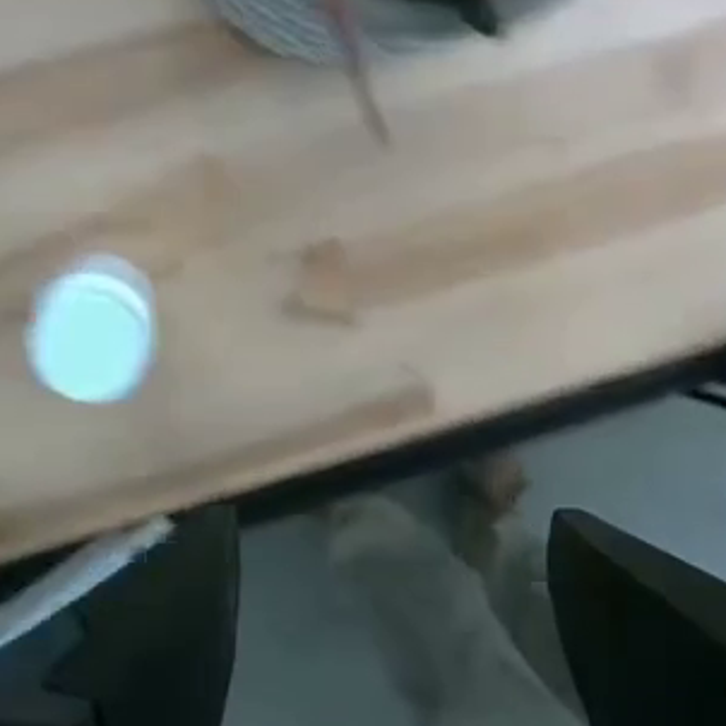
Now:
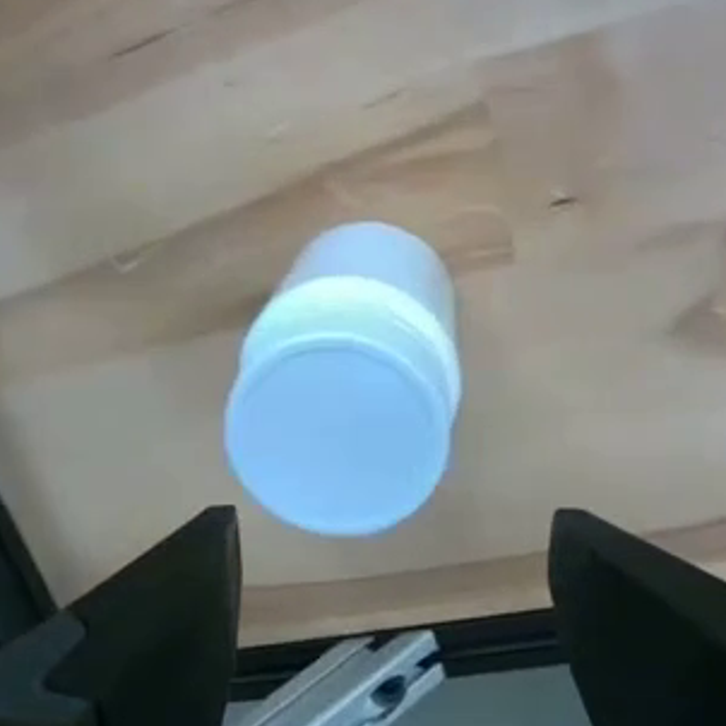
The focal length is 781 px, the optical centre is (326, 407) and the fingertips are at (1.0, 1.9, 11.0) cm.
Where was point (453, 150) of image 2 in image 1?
[144, 213]
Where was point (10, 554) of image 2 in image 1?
out of view
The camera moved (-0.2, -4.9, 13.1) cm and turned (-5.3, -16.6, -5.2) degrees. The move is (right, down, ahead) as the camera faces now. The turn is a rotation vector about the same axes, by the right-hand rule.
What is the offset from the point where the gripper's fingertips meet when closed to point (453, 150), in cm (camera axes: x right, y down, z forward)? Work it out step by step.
Same point in image 1: (144, 213)
Lens distortion: small
Without the rotation = (144, 213) rotated by (5.3, 16.6, 5.2) degrees = (393, 133)
Parallax in x = 393 - 453 = -60 px
Pixels from centre = 393 - 326 = 67 px
Depth = (focal length * move right - pixels from centre * move ahead) / parallax = (781 * (-0.2) - 67 * 13.1) / (-60) = (-156.2 - 877.7) / (-60) = -1033.9 / (-60) = 17.2 cm
Right of the camera = (x - centre x) * depth / focal length = (453 - 326) * 17.2 / 781 = 2.8 cm
Down from the camera = (y - centre y) * depth / focal length = (150 - 407) * 17.2 / 781 = -5.7 cm
From the fingertips = (right, down, depth) - fingertips = (2.8, -5.7, 17.2) - (1.0, 1.9, 11.0) = (1.8, -7.6, 6.2) cm
Between the fingers? no
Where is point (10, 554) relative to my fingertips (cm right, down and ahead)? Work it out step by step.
Same point in image 1: out of view, so can't triangulate
Estimated depth ≈ 21.7 cm
Right of the camera = (x - centre x) * depth / focal length = (10 - 326) * 21.7 / 781 = -8.8 cm
Down from the camera = (y - centre y) * depth / focal length = (554 - 407) * 21.7 / 781 = 4.1 cm
From the fingertips = (right, down, depth) - fingertips = (-8.8, 4.1, 21.7) - (1.0, 1.9, 11.0) = (-9.8, 2.2, 10.7) cm
Between the fingers? no
